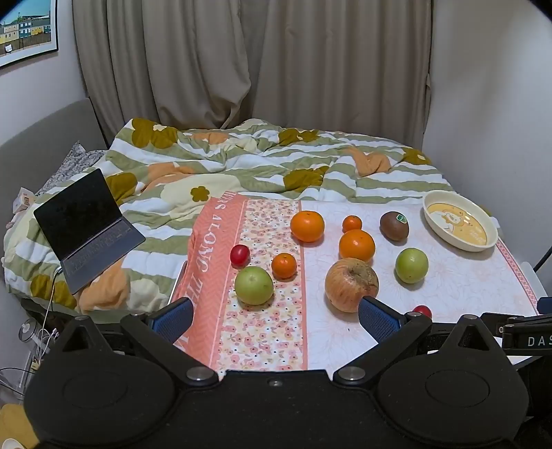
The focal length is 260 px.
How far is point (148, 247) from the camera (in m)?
0.69
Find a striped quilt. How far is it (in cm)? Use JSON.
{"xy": [161, 173], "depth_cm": 92.8}
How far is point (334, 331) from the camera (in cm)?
31.1
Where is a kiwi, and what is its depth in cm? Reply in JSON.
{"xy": [393, 225], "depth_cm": 42.2}
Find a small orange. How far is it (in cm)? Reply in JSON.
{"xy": [357, 244], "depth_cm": 37.3}
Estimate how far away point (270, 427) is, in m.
0.04
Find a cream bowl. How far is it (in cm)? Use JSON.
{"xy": [434, 197], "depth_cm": 51.5}
